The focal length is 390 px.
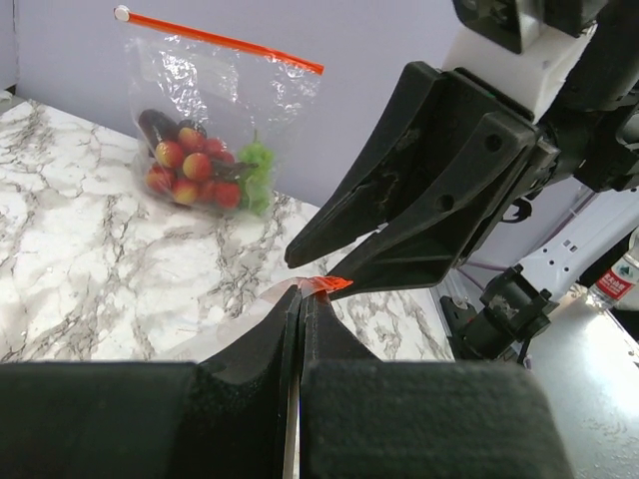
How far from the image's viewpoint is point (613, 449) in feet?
1.853

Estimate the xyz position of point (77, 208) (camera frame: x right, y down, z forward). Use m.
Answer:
(-0.300, -0.045, 0.473)

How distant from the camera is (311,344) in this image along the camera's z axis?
0.287 feet

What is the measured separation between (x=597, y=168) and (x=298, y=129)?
0.400 meters

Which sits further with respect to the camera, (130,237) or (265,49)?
(265,49)

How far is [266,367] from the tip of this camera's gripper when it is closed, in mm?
79

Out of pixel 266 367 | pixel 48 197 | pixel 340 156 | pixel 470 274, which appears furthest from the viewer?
pixel 470 274

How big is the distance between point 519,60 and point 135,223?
0.465 metres

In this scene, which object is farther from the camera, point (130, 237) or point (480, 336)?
point (480, 336)

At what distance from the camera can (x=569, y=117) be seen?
236mm

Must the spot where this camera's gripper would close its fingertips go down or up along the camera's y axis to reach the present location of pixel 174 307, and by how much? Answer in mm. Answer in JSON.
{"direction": "down", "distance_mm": 50}

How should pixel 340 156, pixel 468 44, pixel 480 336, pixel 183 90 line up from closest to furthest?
pixel 468 44
pixel 183 90
pixel 480 336
pixel 340 156

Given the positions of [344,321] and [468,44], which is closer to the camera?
[468,44]

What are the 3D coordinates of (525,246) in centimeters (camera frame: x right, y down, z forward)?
(44.9, 0.5, 86.4)

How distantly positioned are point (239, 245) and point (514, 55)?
17.34 inches

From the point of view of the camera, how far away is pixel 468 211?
19.5 centimetres

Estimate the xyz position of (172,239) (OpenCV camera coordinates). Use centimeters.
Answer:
(-19.6, -0.8, 50.6)

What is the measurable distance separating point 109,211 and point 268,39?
355 millimetres

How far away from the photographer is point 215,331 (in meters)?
0.424

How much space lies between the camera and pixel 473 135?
17.1 centimetres

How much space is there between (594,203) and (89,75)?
2.516ft

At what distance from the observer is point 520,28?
15.9 cm

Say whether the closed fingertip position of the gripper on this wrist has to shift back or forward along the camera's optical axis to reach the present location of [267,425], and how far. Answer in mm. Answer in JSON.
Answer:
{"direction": "back", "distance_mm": 97}

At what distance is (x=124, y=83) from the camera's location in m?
0.637

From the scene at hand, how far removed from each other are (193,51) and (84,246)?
27.9cm

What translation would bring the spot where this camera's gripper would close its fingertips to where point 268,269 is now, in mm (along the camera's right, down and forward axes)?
(-69, 16, 392)

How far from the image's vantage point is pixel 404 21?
0.599 m
